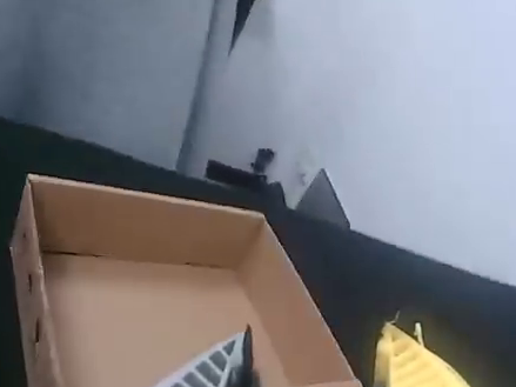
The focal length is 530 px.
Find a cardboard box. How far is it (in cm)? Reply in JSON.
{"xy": [134, 280], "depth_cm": 35.9}
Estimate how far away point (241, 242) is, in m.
0.404
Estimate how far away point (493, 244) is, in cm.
89.6
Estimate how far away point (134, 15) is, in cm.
51.9
